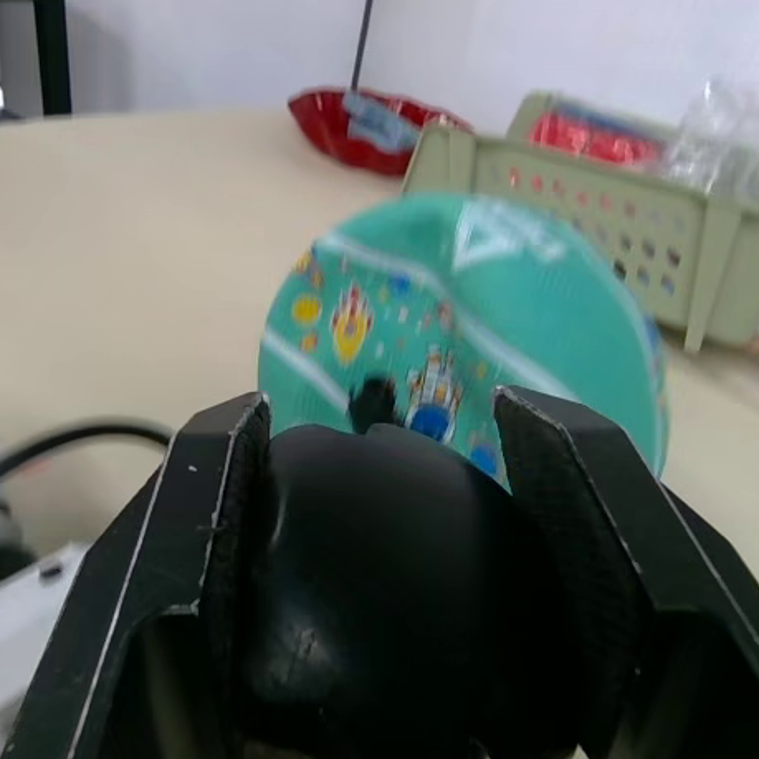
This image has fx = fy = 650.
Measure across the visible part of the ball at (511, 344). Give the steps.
True span ≈ 16.0 cm
Opposite edges: (278, 291), (664, 379)
Apparent span = √((664 − 278)² + (379 − 291)²) = 396 px
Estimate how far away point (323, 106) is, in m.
0.777
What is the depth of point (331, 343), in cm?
28.0
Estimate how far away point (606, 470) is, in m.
0.066
